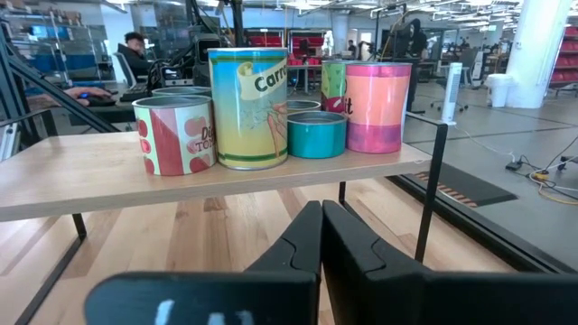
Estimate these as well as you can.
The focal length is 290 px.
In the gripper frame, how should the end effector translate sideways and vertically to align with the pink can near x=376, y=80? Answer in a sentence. The alignment correction needed for the pink can near x=376, y=80 in the end effector's frame is 0.064m to the right and 0.034m up.
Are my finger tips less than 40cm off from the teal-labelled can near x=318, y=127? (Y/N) Y
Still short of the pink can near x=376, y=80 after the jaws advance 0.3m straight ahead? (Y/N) N
